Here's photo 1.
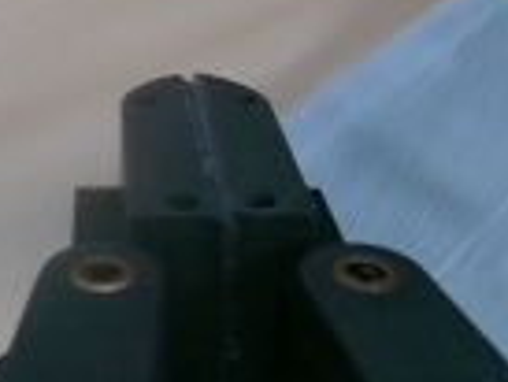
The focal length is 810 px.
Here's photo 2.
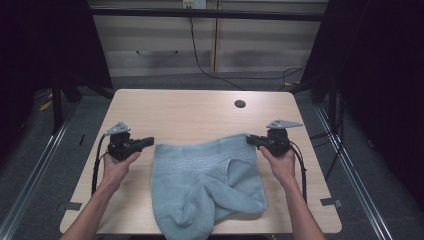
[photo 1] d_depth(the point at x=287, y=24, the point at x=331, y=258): 210 millimeters
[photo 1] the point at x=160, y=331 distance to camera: 67 millimeters
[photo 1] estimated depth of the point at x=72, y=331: 65 millimeters
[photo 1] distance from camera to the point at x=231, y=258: 83 millimeters
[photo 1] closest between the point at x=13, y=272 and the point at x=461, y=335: the point at x=461, y=335
